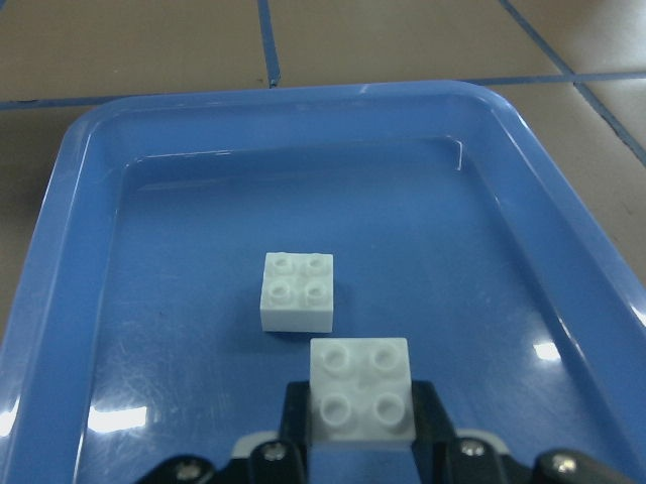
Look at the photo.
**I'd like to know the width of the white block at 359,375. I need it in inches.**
1.2 inches

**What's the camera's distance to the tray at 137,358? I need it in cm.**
20.6 centimetres

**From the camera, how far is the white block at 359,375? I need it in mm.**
141 millimetres

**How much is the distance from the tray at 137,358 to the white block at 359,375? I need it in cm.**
11.4 centimetres

